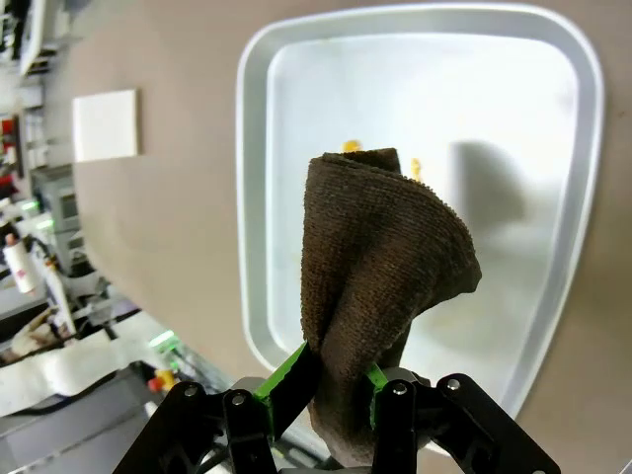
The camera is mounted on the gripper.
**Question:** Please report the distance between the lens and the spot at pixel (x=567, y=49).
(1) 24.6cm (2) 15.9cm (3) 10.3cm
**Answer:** 2

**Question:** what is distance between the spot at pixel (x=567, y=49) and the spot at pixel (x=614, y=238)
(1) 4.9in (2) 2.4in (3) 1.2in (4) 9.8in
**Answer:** 1

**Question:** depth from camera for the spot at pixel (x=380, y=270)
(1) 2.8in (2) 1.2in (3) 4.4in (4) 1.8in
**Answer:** 3

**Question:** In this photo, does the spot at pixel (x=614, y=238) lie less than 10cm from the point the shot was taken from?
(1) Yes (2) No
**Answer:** 2

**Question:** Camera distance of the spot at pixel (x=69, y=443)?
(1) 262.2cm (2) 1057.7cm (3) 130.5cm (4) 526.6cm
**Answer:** 1

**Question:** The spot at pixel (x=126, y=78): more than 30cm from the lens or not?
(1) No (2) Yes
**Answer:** 2

